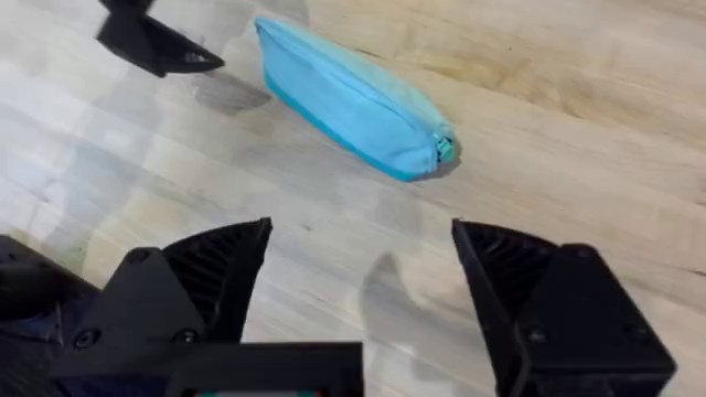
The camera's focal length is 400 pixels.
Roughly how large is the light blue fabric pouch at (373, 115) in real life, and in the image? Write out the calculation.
Actual size ≈ 23.4 cm
Endpoints: (261, 48), (449, 160)
Apparent size = √((449 - 261)² + (160 - 48)²) = 219 px
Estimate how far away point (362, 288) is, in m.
0.417
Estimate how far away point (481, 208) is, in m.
0.407
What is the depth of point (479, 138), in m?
0.421
